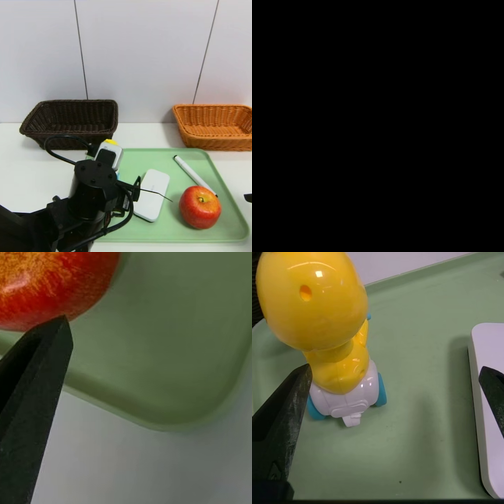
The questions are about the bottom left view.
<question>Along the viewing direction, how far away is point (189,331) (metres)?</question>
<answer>0.222 m</answer>
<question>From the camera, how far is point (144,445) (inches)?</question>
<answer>9.2 in</answer>
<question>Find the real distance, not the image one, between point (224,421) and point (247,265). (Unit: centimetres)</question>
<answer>6.9 cm</answer>
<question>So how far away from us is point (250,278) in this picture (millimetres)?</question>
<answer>211 mm</answer>
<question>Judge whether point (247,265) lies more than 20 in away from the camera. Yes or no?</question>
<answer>no</answer>
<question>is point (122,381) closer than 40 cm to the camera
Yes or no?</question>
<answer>yes</answer>
